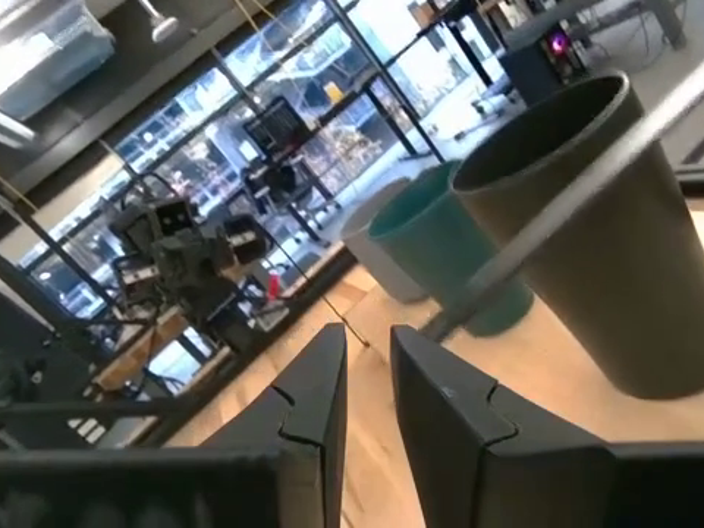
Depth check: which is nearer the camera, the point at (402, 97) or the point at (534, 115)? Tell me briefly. That's the point at (534, 115).
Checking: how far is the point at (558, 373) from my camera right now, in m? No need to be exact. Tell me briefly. The camera is 0.3 meters from the point at (558, 373).
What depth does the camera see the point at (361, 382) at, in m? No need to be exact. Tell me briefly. It's roughly 0.5 meters from the lens.
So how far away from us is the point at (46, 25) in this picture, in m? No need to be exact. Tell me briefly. About 3.2 meters.
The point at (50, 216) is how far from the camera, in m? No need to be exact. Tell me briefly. 4.0 meters from the camera.
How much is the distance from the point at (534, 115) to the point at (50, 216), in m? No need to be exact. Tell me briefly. Just about 4.6 meters.
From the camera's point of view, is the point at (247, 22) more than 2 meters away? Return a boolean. true
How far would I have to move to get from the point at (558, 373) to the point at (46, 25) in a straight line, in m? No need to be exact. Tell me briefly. My estimate is 4.0 meters.
